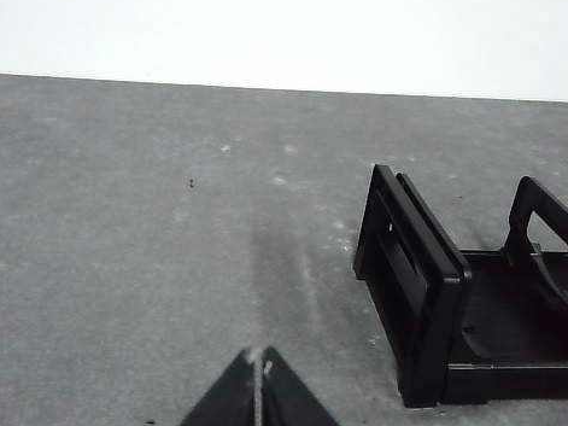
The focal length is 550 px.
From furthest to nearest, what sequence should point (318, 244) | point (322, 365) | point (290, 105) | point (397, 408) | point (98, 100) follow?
point (290, 105) → point (98, 100) → point (318, 244) → point (322, 365) → point (397, 408)

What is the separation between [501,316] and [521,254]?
0.05 metres

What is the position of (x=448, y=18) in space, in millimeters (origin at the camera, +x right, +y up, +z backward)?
(206, 245, -715)

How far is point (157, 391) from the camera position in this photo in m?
0.27

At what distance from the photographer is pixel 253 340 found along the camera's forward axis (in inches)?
12.08

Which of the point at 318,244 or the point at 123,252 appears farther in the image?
the point at 318,244

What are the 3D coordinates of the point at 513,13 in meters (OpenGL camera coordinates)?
(0.289, 0.251, -0.721)

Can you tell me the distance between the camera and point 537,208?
337 millimetres

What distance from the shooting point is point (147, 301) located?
12.92 inches

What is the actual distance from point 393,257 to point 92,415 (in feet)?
0.59

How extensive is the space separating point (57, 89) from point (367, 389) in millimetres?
546

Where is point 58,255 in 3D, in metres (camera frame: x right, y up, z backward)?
(-0.152, -0.028, -0.362)

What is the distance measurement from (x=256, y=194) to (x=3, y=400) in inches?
10.22

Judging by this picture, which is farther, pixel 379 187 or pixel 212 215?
pixel 212 215

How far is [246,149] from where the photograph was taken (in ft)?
1.80

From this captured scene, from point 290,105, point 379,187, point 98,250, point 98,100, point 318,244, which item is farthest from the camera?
point 290,105

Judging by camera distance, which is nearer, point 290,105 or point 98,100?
point 98,100

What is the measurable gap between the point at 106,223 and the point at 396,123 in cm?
38.0

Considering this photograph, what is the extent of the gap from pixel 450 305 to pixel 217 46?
545 mm

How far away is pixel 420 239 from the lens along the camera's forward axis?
268mm

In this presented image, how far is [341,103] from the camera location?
27.61 inches

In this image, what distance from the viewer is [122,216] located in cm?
41.2

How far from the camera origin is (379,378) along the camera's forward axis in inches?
11.45
